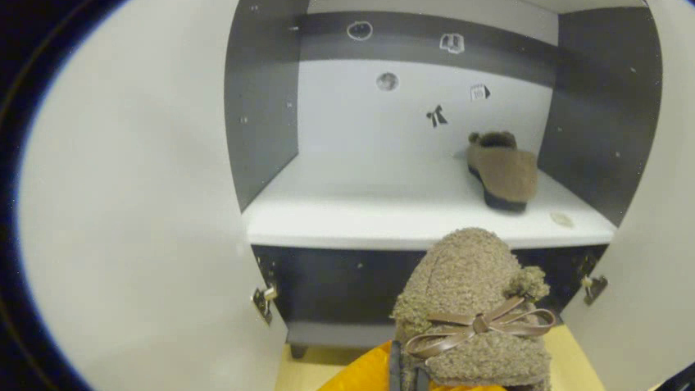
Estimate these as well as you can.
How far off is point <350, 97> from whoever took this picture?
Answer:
approximately 43.2cm
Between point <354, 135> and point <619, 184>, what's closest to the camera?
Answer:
point <619, 184>
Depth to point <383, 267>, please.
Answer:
approximately 45.4cm
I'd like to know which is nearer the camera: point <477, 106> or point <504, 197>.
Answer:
point <504, 197>
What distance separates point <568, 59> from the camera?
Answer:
approximately 29.5cm
